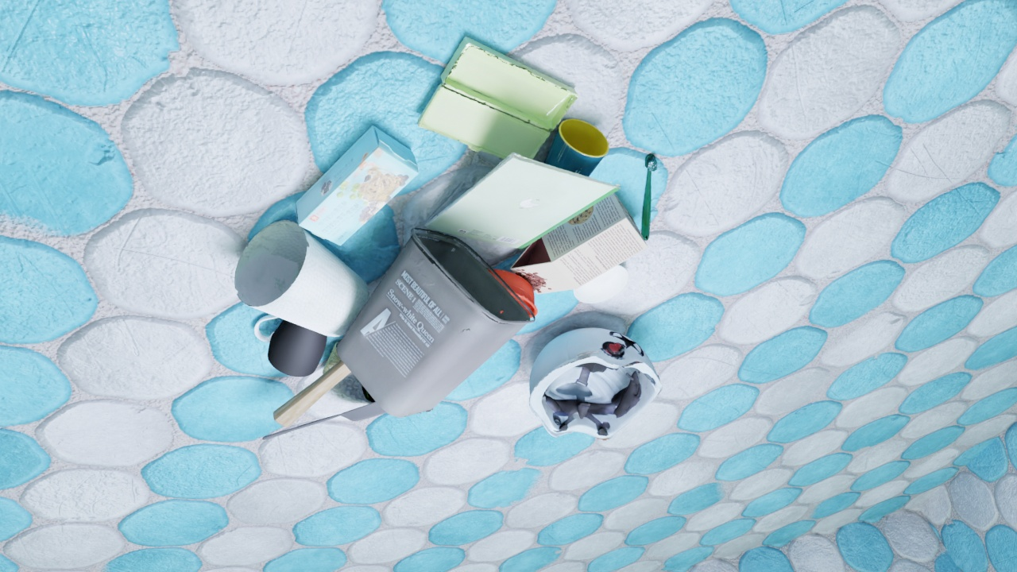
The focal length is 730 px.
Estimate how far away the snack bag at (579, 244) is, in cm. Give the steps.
Edges: (512, 271), (622, 204)
Physical size across the line of sight ≈ 21.4 cm
Apparent size = √((622 - 512)² + (271 - 204)²) = 129 px
Distance from the camera = focal length × physical size / apparent size = 730 × 21.4 / 129 = 121.1 cm
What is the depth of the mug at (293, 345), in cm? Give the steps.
Edges: (269, 340), (321, 360)
Physical size across the line of sight ≈ 9.2 cm
Apparent size = √((321 - 269)² + (360 - 340)²) = 56 px
Distance from the camera = focal length × physical size / apparent size = 730 × 9.2 / 56 = 119.9 cm
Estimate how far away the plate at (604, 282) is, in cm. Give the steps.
Edges: (577, 300), (627, 272)
Physical size across the line of sight ≈ 10.5 cm
Apparent size = √((627 - 577)² + (300 - 272)²) = 57 px
Distance from the camera = focal length × physical size / apparent size = 730 × 10.5 / 57 = 134.5 cm
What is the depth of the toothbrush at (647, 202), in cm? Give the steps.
Edges: (652, 152), (646, 239)
Physical size across the line of sight ≈ 14.4 cm
Apparent size = √((652 - 646)² + (239 - 152)²) = 87 px
Distance from the camera = focal length × physical size / apparent size = 730 × 14.4 / 87 = 120.8 cm
